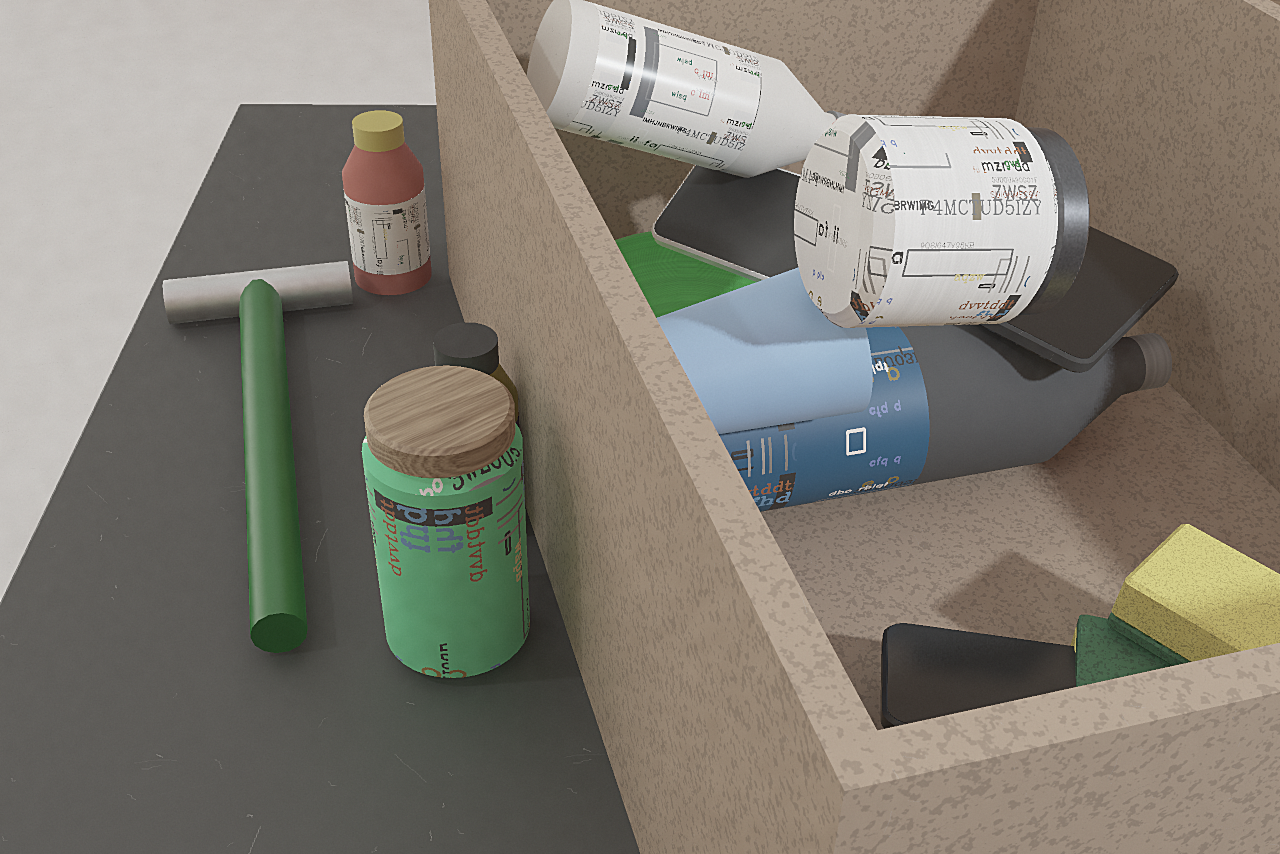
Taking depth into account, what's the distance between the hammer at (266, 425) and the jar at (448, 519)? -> 20.8 centimetres
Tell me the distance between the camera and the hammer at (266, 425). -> 71.1 centimetres
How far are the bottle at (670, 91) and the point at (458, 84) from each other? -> 11.2 centimetres
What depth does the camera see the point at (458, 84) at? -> 70.7 centimetres
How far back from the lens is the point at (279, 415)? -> 72.2 centimetres
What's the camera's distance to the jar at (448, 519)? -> 54.4 centimetres
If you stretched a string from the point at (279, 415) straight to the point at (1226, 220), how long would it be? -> 51.5 centimetres
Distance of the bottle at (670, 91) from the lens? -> 69.0 centimetres
